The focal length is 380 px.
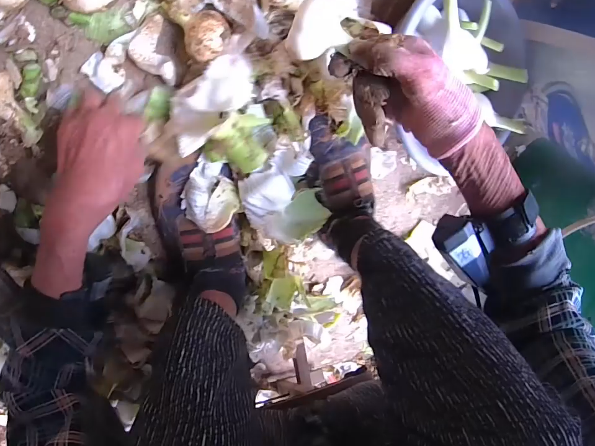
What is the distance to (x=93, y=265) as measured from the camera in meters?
0.299

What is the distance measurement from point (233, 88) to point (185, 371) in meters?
0.231

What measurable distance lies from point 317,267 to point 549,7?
51.0 cm

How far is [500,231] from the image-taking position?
295 mm

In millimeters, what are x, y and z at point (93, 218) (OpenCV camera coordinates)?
(-149, -1, 251)

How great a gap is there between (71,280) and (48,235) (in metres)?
0.039

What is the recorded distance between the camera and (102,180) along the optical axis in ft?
0.819

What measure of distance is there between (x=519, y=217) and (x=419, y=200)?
30.6 cm

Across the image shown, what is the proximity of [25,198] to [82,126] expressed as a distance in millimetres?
170

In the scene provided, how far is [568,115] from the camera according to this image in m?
0.394

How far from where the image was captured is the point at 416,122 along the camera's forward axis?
0.282 meters

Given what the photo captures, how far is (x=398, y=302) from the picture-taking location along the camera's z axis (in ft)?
0.881

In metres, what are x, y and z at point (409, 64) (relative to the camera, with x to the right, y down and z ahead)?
(0.081, -0.105, 0.239)

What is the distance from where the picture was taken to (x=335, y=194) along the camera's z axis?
0.427m

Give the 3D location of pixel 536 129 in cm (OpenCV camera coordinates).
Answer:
(38.2, -12.9, 49.7)

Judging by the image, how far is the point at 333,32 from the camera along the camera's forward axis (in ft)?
0.850

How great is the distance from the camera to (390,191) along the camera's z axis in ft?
1.792
